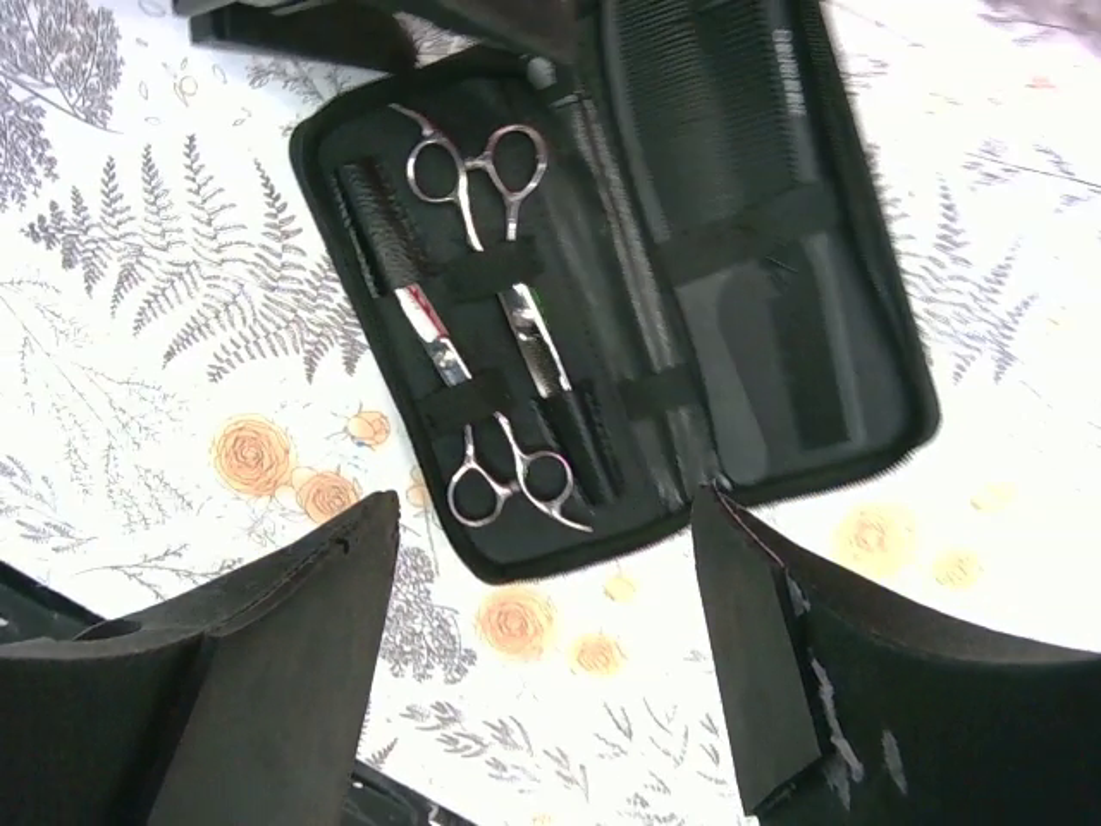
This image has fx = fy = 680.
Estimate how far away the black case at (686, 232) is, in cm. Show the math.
Actual size ≈ 20.9 cm
Edge pixels: (367, 332), (868, 176)
Size in pixels = √((868 - 367)² + (332 - 176)²) = 525 px
Depth = focal length · actual size / size in pixels = 680 · 20.9 / 525 = 27.1 cm
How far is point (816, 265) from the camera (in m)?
0.263
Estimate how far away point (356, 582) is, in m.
0.116
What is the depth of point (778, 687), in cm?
9.2
